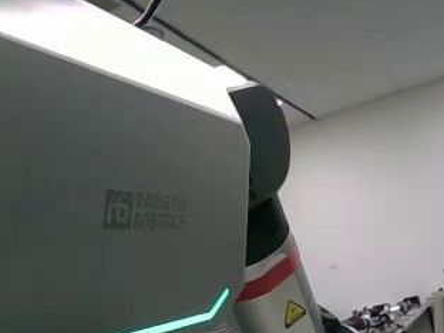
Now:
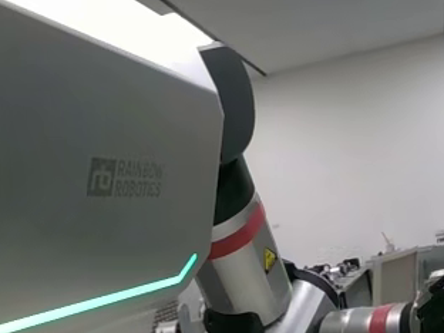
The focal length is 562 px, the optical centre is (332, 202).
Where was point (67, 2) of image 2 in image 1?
[76, 36]
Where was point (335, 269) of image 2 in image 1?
[395, 308]
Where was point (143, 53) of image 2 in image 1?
[158, 84]
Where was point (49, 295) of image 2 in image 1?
out of view
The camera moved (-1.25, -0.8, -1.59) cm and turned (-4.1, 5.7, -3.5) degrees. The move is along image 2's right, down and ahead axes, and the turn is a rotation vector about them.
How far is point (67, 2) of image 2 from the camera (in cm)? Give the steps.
Same point in image 1: (76, 36)
Lens distortion: small
With the camera's turn undone = (76, 36) rotated by (4.1, -5.7, 3.5) degrees = (10, -37)
Disparity in x = 10 − 67 = -57 px
Pixels from centre = 10 − 332 = -322 px
Depth = (focal length × move right − pixels from centre × move ahead) ÷ disparity = (562 × (-1.25) − (-322) × (-1.59)) ÷ (-57) = (-702.5 − 511.98) ÷ (-57) = -1214.48 ÷ (-57) = 21.3 cm
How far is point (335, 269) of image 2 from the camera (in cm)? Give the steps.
Same point in image 1: (395, 308)
Lens distortion: small
With the camera's turn undone = (395, 308) rotated by (4.1, -5.7, 3.5) degrees = (333, 268)
Disparity in x = 333 − 335 = -2 px, too small to triangulate
Estimated depth ≈ 491.6 cm
